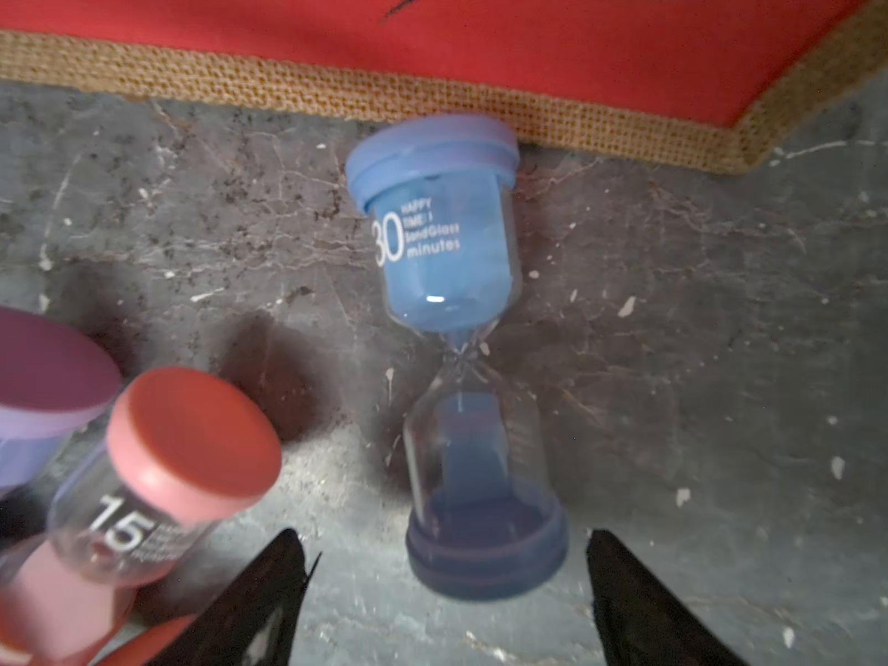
Input: If a sheet slid horizontally across the camera's lens and covered the pink hourglass at [168, 462] before the purple hourglass at [11, 369], which side did it come in from, right or left?
Output: right
Input: Which of the image's two halves, left or right, should you print if you want the pink hourglass at [168, 462] in the print?
Output: left
Input: Pulling the purple hourglass at [11, 369] to centre it in the picture: is the trailing edge its left or right side?
Output: left
Input: If you scatter-plot the objects' pixel coordinates on matplotlib's default y-up axes without inverting them, which of the blue hourglass at [447, 242] or the purple hourglass at [11, 369] is plotted lower?
Output: the blue hourglass
